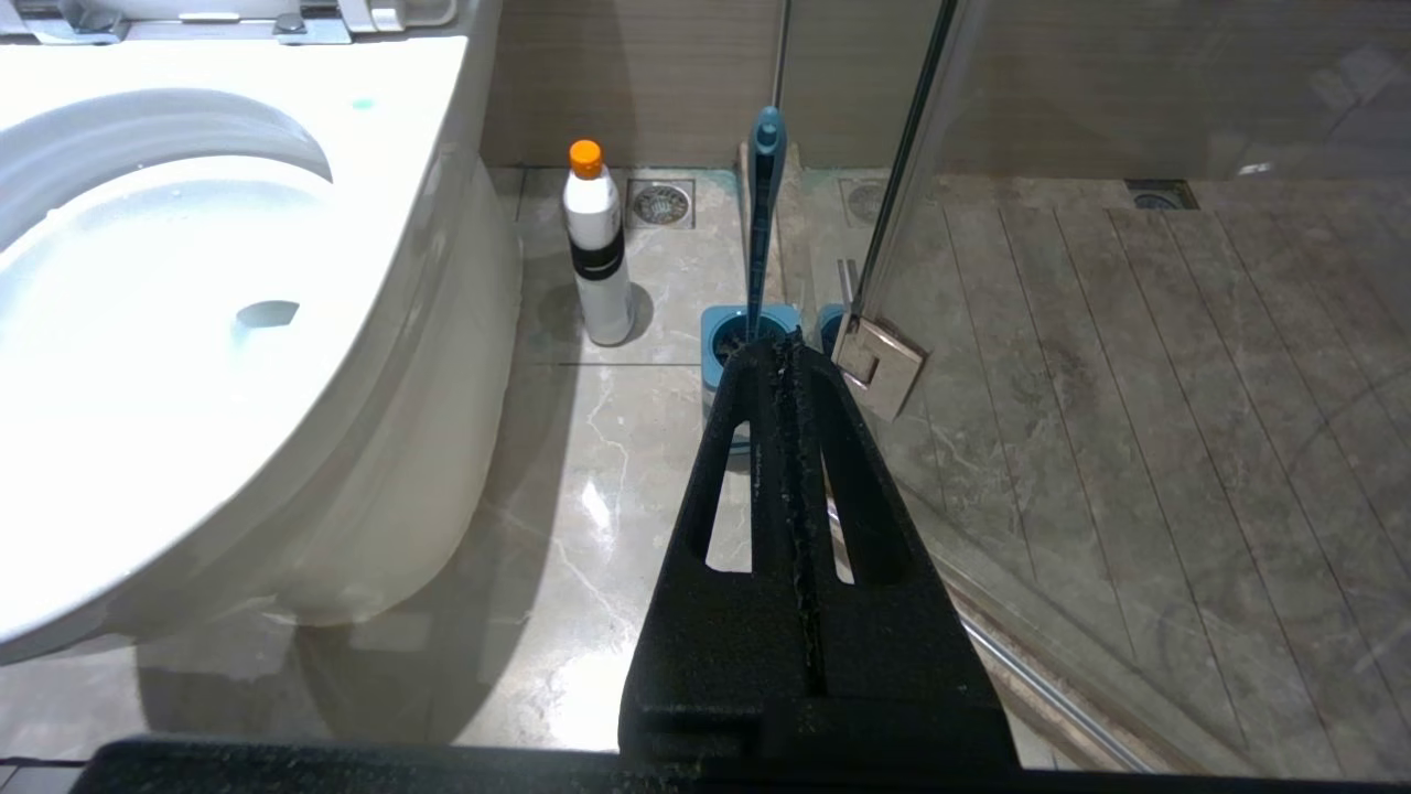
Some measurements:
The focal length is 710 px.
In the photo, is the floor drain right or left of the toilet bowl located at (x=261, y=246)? right
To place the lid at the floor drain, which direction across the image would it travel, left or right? right
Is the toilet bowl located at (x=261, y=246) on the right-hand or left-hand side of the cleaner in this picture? left
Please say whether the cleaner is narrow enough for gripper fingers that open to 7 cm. yes
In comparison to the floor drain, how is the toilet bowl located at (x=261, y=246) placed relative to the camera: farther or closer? closer
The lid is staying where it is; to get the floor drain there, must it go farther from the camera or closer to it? closer
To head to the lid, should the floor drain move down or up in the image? down
